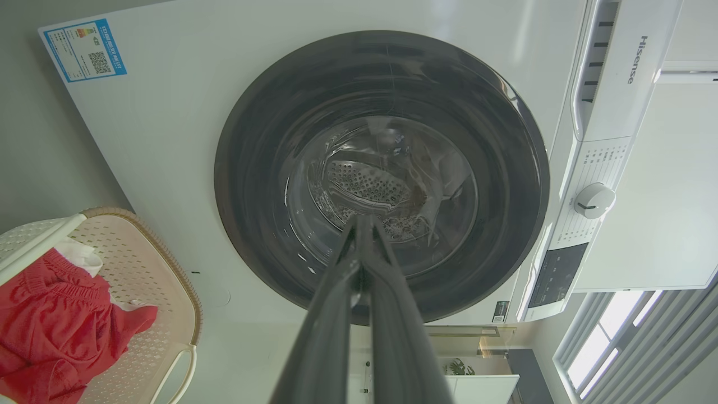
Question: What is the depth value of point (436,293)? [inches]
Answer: approx. 19.2 inches

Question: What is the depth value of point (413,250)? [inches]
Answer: approx. 19.6 inches

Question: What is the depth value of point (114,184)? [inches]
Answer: approx. 18.9 inches

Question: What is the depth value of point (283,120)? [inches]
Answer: approx. 14.2 inches

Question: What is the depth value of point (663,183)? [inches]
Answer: approx. 17.9 inches

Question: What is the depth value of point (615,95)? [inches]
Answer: approx. 13.9 inches

